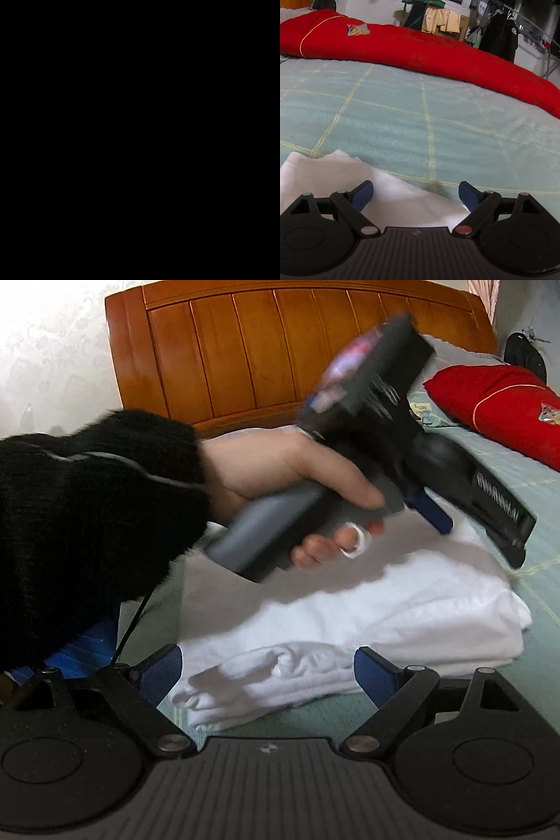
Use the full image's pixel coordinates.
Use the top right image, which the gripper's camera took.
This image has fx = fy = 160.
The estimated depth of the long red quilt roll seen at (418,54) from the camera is 44 cm.
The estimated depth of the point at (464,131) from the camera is 29 cm.
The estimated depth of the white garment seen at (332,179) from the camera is 14 cm.
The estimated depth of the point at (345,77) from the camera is 35 cm.
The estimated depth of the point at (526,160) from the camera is 27 cm.
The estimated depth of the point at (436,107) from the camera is 33 cm.
